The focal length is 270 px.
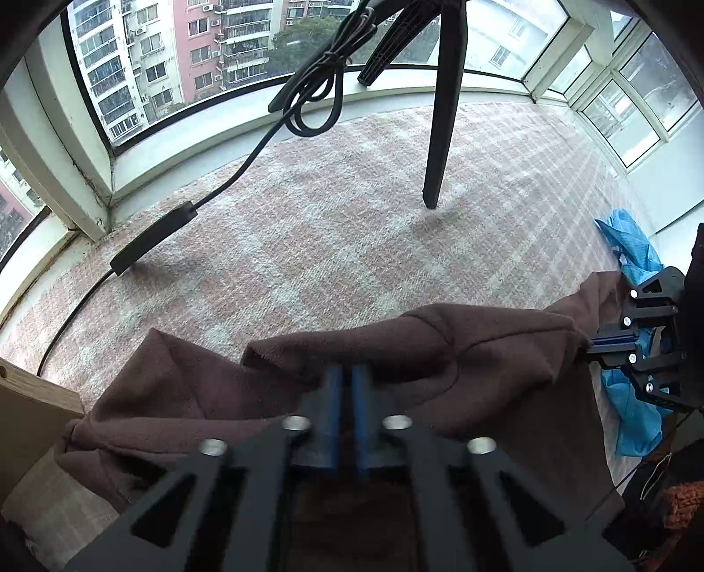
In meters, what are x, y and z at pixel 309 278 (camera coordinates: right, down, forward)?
(-0.026, -0.012, 0.175)

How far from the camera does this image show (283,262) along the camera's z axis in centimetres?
17.5

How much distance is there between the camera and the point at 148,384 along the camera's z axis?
0.108m

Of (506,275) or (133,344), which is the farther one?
(506,275)

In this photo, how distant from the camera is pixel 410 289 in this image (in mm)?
186

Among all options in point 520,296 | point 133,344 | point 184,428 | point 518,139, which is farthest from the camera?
point 518,139

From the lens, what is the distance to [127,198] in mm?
154

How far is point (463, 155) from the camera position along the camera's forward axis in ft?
0.830

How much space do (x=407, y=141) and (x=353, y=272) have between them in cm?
16.1

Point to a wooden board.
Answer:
(26, 404)

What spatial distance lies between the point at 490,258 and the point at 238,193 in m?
0.214

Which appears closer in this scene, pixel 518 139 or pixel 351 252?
pixel 351 252

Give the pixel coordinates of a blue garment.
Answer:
[634,251]

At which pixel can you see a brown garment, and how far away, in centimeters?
(396, 343), 12.9 centimeters

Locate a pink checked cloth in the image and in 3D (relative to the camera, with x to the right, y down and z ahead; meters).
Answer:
[352,219], at (0.002, -0.057, 0.195)

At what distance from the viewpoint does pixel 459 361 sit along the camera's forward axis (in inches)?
5.17

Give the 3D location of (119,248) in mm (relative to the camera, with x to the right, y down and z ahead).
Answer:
(-175, -37, 149)

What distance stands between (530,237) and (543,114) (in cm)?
49.6

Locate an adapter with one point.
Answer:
(152, 237)

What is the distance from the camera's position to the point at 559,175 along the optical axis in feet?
1.020

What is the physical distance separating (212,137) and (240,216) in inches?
3.12

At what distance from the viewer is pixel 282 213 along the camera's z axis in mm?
186
